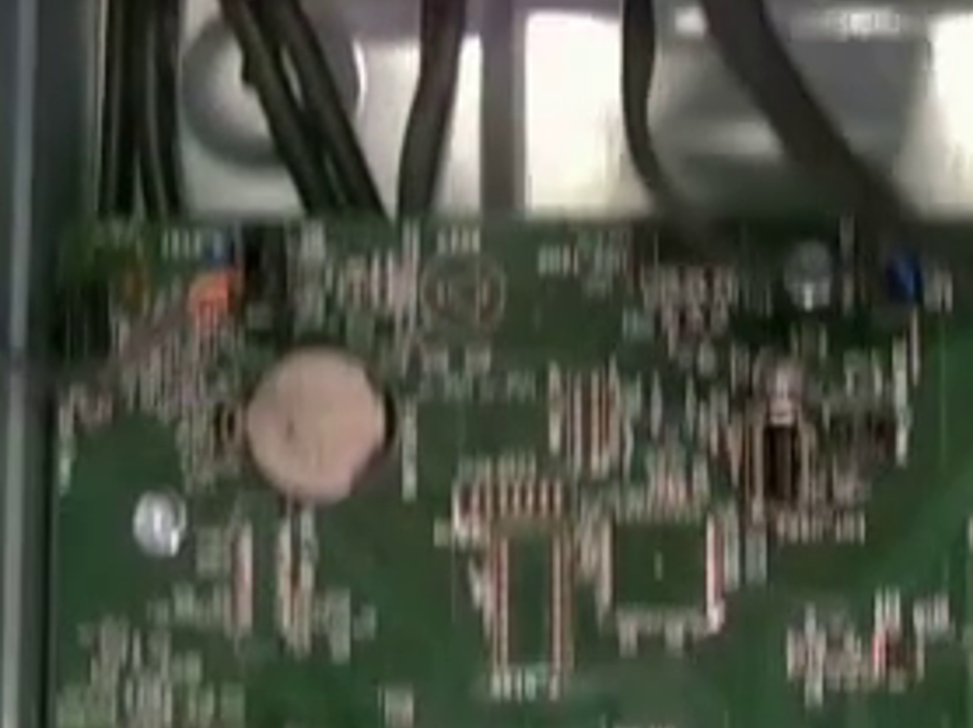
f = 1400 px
Which way across the photo must the green board located at (624, 568) be dragged so that it reaches the round silver battery? Answer right or left. left
Estimate the width of the round silver battery: is it below 0.03 m? Return a boolean. true
Which way in the image, up or down, should the robot move the green board located at (624, 568) to put it at the round silver battery? up
